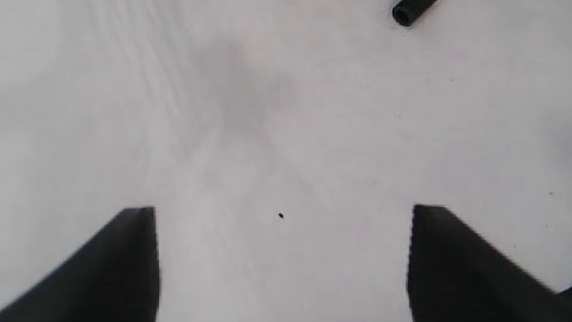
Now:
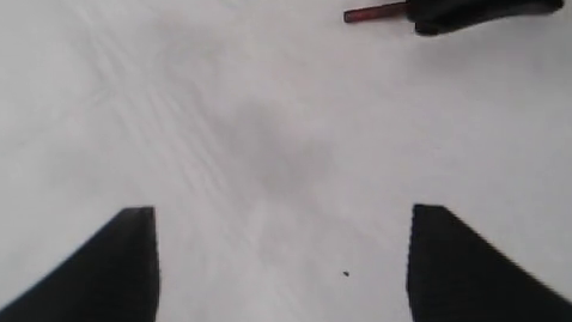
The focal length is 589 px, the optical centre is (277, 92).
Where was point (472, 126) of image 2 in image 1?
[437, 106]
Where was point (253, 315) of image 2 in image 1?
[182, 234]
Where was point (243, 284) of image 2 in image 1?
[179, 203]
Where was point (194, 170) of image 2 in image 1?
[156, 79]
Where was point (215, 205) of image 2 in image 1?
[170, 119]
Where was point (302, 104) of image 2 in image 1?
[280, 42]
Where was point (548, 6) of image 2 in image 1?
moved
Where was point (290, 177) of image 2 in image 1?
[251, 111]
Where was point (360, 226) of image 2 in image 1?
[307, 175]
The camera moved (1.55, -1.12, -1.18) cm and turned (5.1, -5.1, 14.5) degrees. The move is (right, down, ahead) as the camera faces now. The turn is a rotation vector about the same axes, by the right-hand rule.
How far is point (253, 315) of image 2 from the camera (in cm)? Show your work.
In image 1: (182, 234)
Lens distortion: small
With the camera's turn undone = (182, 234) rotated by (-5.1, 5.1, -14.5) degrees = (279, 302)
Shift in x = 279 - 253 = 26 px
Pixels from centre = 279 - 277 = 2 px
Depth = (focal length * move right - pixels from centre * move ahead) / shift = (589 * 1.55 - 2 * (-1.18)) / 26 = (912.95 - (-2.36)) / 26 = 915.31 / 26 = 35.2 cm
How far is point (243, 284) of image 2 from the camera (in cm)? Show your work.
In image 1: (179, 203)
Lens distortion: small
With the camera's turn undone = (179, 203) rotated by (-5.1, 5.1, -14.5) degrees = (268, 272)
Shift in x = 268 - 243 = 25 px
Pixels from centre = 268 - 277 = -9 px
Depth = (focal length * move right - pixels from centre * move ahead) / shift = (589 * 1.55 - (-9) * (-1.18)) / 25 = (912.95 - 10.62) / 25 = 902.33 / 25 = 36.1 cm
